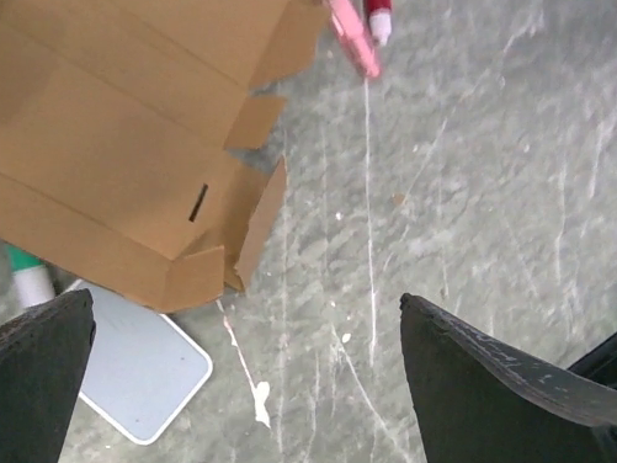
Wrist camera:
| point x=371, y=458 z distance from camera | 0.419 m |
| distance from point x=299, y=415 to point x=530, y=451 | 0.334 m |
| range to point x=394, y=425 | 0.431 m |
| Euclidean point x=394, y=425–point x=202, y=278 | 0.216 m |
| d(point x=371, y=458, point x=106, y=137) | 0.312 m |
